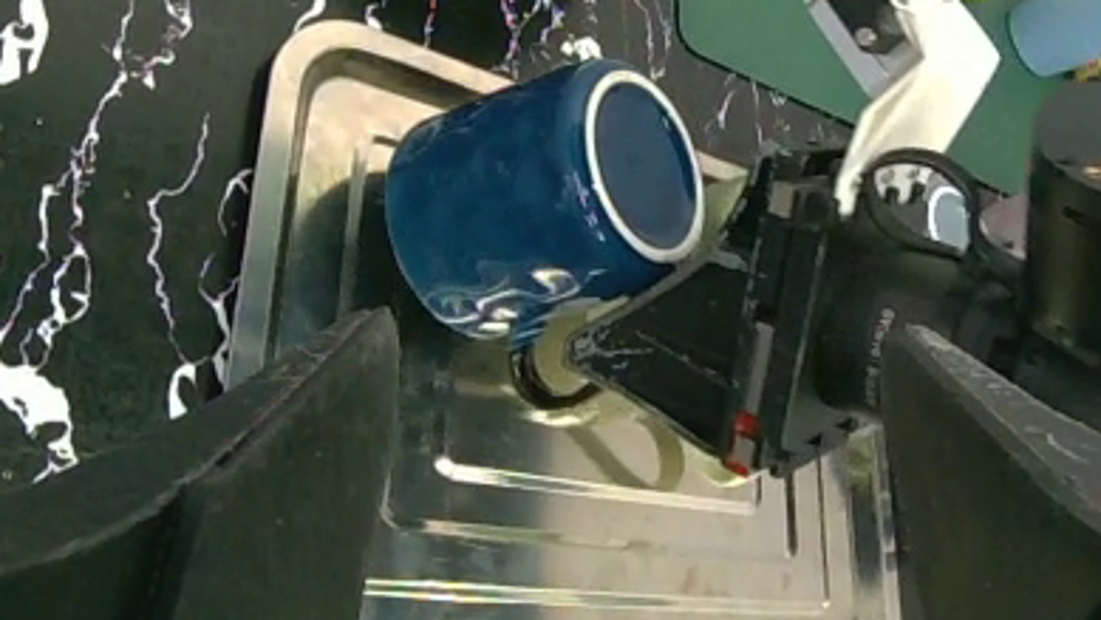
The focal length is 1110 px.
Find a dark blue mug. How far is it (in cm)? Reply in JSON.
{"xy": [547, 196], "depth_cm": 35.4}
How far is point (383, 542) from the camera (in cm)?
39.5
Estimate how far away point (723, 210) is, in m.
0.419
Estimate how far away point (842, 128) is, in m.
0.673
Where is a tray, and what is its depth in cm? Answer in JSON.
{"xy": [564, 561], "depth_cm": 44.3}
